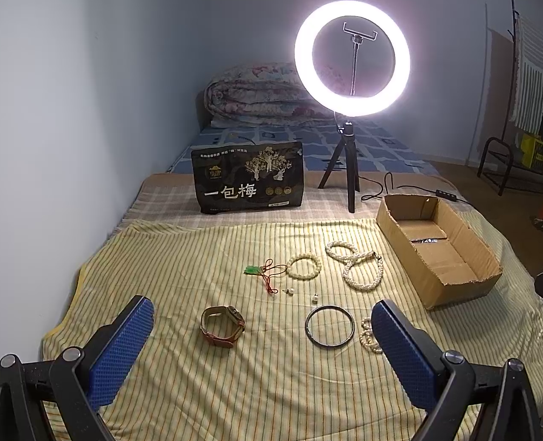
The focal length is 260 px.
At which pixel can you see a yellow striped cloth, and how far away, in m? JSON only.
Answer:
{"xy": [260, 403], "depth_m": 0.248}

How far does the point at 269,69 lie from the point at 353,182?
0.85m

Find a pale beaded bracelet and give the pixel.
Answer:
(303, 265)

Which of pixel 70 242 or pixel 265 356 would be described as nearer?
pixel 265 356

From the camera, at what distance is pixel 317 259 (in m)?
0.45

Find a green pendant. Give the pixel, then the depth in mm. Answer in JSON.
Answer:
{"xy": [252, 270], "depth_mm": 427}

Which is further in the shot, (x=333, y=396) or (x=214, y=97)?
(x=214, y=97)

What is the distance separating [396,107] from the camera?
167.0 centimetres

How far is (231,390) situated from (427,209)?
54.1 cm

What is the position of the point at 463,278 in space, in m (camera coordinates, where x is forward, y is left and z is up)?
(0.381, -0.356, -0.104)

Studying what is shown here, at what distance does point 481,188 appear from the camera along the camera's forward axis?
1493 mm

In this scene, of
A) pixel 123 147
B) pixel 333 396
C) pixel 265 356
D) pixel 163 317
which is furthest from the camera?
pixel 123 147

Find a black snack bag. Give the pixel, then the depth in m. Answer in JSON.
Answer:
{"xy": [249, 178], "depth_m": 0.552}

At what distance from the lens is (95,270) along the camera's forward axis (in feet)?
1.29

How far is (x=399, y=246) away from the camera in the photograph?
1.410 ft

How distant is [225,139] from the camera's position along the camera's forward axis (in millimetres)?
1094

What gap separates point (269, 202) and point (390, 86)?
37.8cm

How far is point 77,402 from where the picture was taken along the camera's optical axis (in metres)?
0.04

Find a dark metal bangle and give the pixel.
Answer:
[330,326]

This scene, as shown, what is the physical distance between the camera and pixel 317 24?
38.9 centimetres

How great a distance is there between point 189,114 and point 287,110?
48.0 centimetres

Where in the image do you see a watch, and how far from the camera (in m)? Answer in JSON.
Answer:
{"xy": [222, 325], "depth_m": 0.338}

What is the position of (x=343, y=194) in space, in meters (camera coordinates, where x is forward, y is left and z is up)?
(0.652, -0.183, 0.066)
